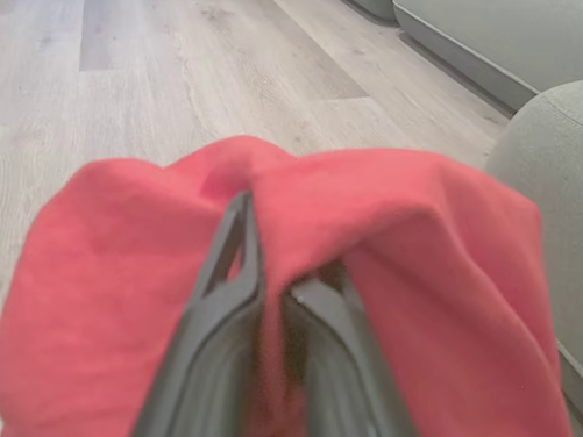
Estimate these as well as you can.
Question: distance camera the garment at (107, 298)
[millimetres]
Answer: 111 mm from the camera.

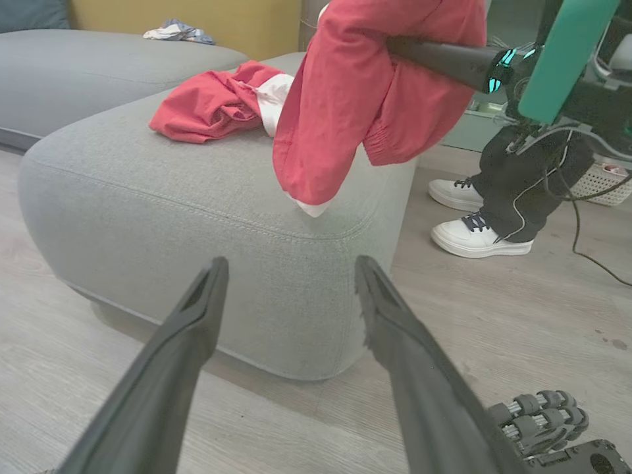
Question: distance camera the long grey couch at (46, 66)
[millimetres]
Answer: 868 mm from the camera.

